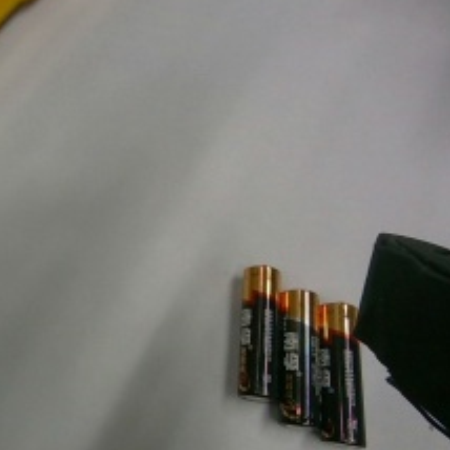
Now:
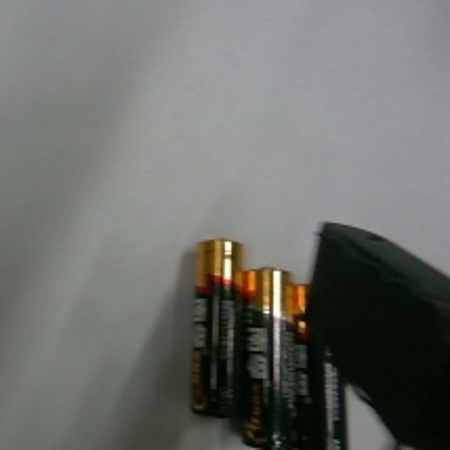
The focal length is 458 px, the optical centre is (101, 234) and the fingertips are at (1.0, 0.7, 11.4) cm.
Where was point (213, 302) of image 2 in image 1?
[257, 312]
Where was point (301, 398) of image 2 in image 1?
[326, 389]
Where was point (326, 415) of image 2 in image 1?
[347, 402]
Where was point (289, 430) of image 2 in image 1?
[316, 412]
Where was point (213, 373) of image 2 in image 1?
[256, 364]
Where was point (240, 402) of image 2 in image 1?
[277, 387]
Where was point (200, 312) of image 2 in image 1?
[247, 318]
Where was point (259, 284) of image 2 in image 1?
[292, 301]
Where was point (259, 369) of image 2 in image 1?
[293, 363]
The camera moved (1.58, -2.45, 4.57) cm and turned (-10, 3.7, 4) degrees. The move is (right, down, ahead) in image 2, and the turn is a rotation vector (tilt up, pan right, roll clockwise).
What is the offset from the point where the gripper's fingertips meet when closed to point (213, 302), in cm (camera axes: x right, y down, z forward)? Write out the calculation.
In image 1: (257, 312)
Lens distortion: small
With the camera's turn undone = (257, 312) rotated by (10, -3.7, -4) degrees = (225, 221)
Parallax in y = 221 − 302 = -81 px
Pixels from centre = 221 − 234 = -13 px
Depth = (focal length × move down − pixels from centre × move ahead) ÷ parallax = (458 × (-2.45) − (-13) × 4.57) ÷ (-81) = (-1122.1 − (-59.41)) ÷ (-81) = -1062.69 ÷ (-81) = 13.1 cm
Right of the camera = (x − centre x) × depth ÷ focal length = (213 − 101) × 13.1 ÷ 458 = 3.2 cm
Down from the camera = (y − centre y) × depth ÷ focal length = (302 − 234) × 13.1 ÷ 458 = 1.9 cm
Offset = (right, down, depth) − fingertips = (3.2, 1.9, 13.1) − (1.0, 0.7, 11.4) = (2.2, 1.2, 1.7) cm
Would the fingertips close on that exact spot? maybe
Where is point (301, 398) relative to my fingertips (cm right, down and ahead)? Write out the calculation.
In image 1: (326, 389)
Lens distortion: small
With the camera's turn undone = (326, 389) rotated by (10, -3.7, -4) degrees = (289, 287)
Parallax in y = 287 − 398 = -111 px
Pixels from centre = 287 − 234 = 53 px
Depth = (focal length × move down − pixels from centre × move ahead) ÷ parallax = (458 × (-2.45) − 53 × 4.57) ÷ (-111) = (-1122.1 − 242.21) ÷ (-111) = -1364.31 ÷ (-111) = 12.3 cm
Right of the camera = (x − centre x) × depth ÷ focal length = (301 − 101) × 12.3 ÷ 458 = 5.4 cm
Down from the camera = (y − centre y) × depth ÷ focal length = (398 − 234) × 12.3 ÷ 458 = 4.4 cm
Offset = (right, down, depth) − fingertips = (5.4, 4.4, 12.3) − (1.0, 0.7, 11.4) = (4.4, 3.7, 0.9) cm
Would the fingertips close on that exact spot? no
